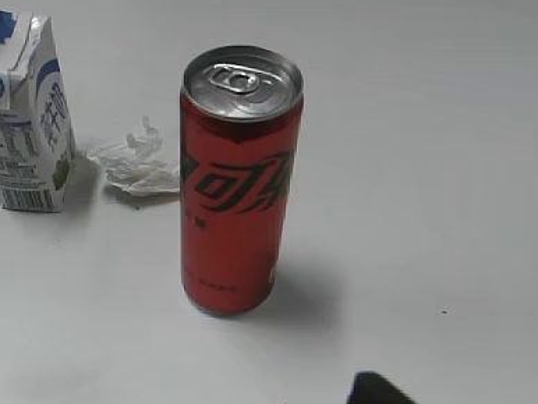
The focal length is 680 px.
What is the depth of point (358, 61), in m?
0.556
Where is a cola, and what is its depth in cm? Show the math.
Location: (237, 180)
Endpoints: (180, 181), (290, 181)
Size in pixels = 290 - 180 = 110 px
Physical size ~ 5.4 cm
Distance = focal length * physical size / size in pixels = 680 * 5.4 / 110 = 33.4 cm
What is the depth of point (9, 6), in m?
0.616
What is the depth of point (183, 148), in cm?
32.4
